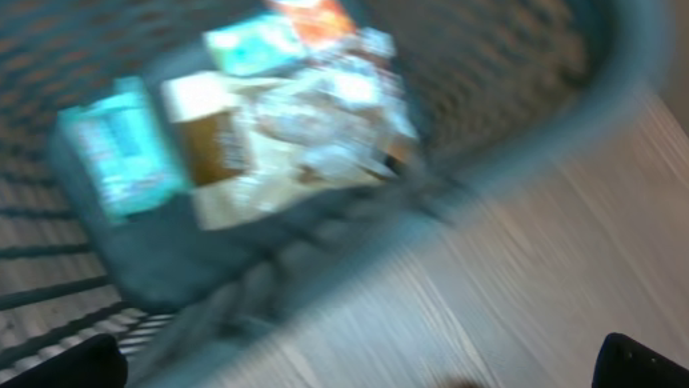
Estimate, in the real 3D scene, the distance from the spot at (647, 191) to the spot at (515, 236). In cm, please.
18.3 cm
Which one's nearer, the spot at (192, 75) or the spot at (647, 191)?
the spot at (192, 75)
How far off is the spot at (0, 14) from whoever took this picture in cm?
29.6 cm
Tell me: the spot at (515, 236) or the spot at (524, 32), which is nearer the camera?
the spot at (524, 32)
Find the real distance, not the image one, between the spot at (475, 359) and the spot at (192, 75). In cm, please.
42.7 cm
From the spot at (411, 122), how far is the spot at (524, 32) in cm?
17.0 cm
What's the range from the camera to the spot at (411, 122) in cm?
45.2 cm
Report the depth value at the spot at (475, 359). In cm, please.
47.6 cm
